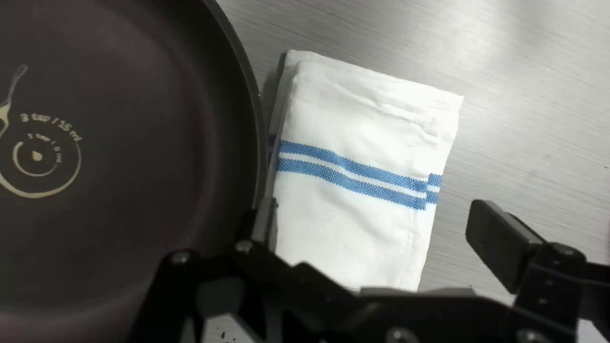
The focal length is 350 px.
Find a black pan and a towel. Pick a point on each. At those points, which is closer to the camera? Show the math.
Black pan: at (132, 131), depth ≈ 26.6 cm
Towel: at (367, 135), depth ≈ 29.4 cm
Comparison: 26.6 < 29.4
Closer to the camera: black pan
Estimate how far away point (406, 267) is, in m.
0.311
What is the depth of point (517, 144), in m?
0.322
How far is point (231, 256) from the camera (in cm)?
10.9
